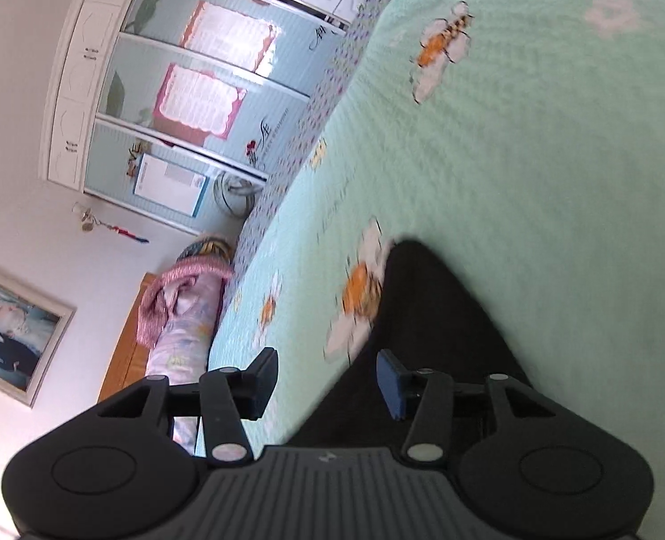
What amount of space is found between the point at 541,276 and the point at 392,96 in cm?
38.7

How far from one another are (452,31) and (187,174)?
8.334 feet

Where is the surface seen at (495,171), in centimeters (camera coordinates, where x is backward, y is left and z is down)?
(-20.6, -11.4, -7.0)

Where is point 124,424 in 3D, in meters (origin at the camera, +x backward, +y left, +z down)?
(-0.057, 0.045, 0.033)

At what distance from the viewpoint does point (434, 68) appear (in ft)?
1.110

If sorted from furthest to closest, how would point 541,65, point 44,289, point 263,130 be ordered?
point 263,130
point 44,289
point 541,65

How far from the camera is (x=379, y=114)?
0.464 meters

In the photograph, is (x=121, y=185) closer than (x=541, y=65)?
No

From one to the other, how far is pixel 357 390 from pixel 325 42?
2354mm

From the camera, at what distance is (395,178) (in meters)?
0.348

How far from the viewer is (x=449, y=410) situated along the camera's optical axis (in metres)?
0.072

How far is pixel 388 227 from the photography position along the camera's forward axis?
1.059ft

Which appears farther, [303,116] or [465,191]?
[303,116]

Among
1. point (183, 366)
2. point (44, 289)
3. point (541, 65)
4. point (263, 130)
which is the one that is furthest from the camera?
point (263, 130)

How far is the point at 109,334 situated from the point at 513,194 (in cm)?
219.5

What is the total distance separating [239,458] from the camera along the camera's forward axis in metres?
0.053

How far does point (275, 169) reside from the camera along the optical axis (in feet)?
4.824

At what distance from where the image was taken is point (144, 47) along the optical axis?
172.2cm

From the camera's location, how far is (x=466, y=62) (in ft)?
0.908

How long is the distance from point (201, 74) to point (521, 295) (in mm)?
2502

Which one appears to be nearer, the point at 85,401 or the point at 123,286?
the point at 85,401

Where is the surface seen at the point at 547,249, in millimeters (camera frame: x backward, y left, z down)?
(-151, -114, -11)

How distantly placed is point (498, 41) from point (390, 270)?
0.810 ft
